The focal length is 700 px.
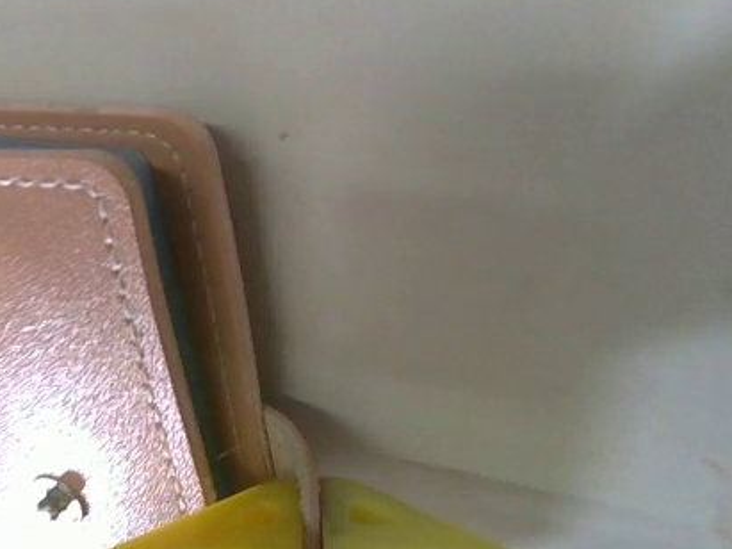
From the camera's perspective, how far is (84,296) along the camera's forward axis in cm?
8.5

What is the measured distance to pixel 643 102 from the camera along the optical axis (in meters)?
0.07

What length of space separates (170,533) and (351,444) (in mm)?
36

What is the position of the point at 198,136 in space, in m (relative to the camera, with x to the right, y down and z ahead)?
(-0.020, -0.016, 0.081)

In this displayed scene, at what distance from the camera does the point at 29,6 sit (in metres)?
0.08

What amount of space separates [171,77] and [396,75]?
2.8 cm

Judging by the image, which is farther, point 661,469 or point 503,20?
point 661,469

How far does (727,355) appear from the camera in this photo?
0.08 m

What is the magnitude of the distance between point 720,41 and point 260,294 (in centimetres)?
6.0

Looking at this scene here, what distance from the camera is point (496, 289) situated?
0.08 m

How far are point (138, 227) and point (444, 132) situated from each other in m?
0.04

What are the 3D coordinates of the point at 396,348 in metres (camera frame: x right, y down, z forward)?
(0.004, 0.010, 0.092)

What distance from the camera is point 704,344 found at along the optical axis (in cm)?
8.0

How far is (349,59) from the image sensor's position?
0.247ft

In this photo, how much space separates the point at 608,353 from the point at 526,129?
0.03m

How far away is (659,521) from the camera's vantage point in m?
0.09

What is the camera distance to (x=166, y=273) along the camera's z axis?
8.5 centimetres

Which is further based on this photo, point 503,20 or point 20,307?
point 20,307

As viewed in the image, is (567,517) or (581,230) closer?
(581,230)

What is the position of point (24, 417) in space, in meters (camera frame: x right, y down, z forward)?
(-0.053, 0.022, 0.104)

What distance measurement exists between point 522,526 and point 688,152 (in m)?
0.06
